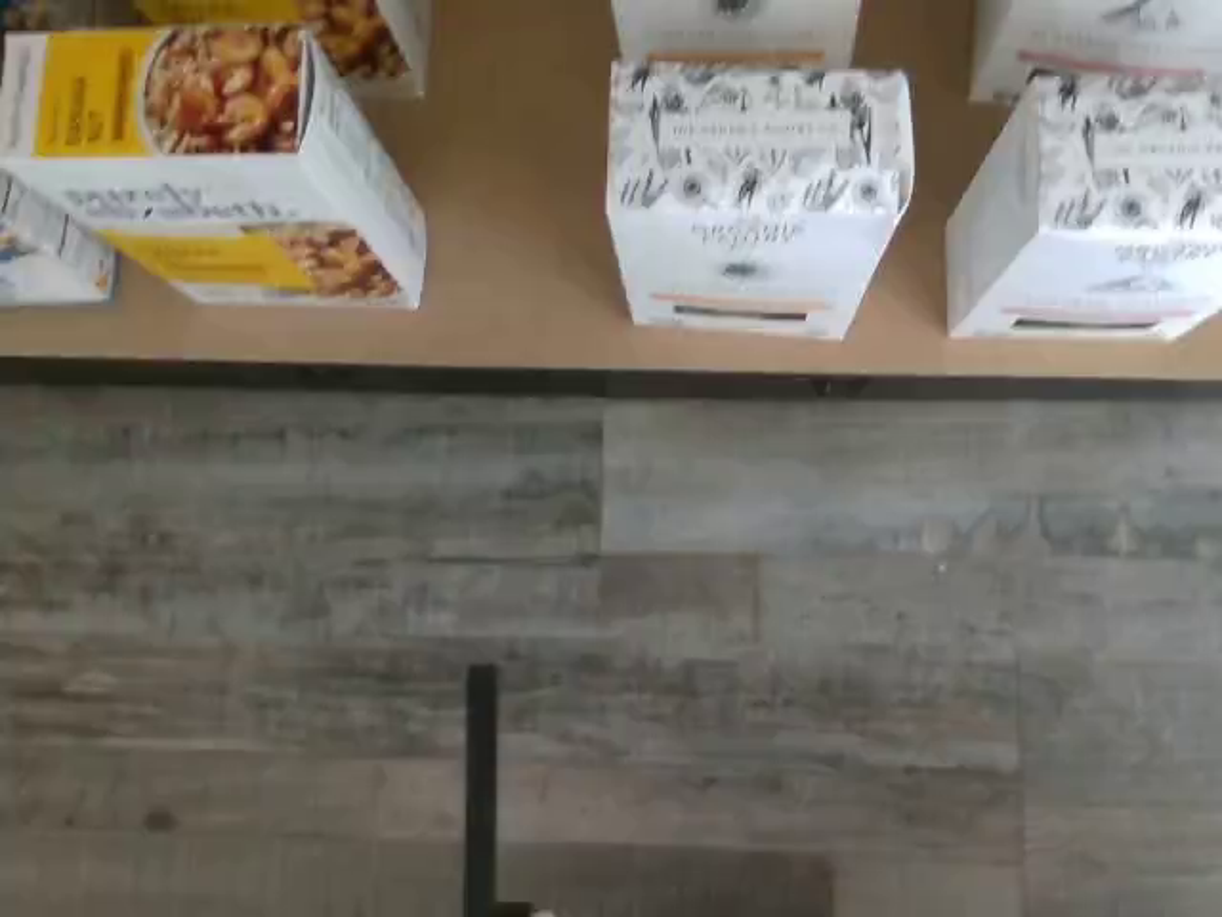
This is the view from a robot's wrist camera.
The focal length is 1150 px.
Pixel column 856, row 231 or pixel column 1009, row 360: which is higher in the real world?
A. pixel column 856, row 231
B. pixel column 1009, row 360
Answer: A
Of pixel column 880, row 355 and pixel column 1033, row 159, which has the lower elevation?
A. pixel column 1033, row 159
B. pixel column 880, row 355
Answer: B
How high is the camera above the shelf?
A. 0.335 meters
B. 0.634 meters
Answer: B
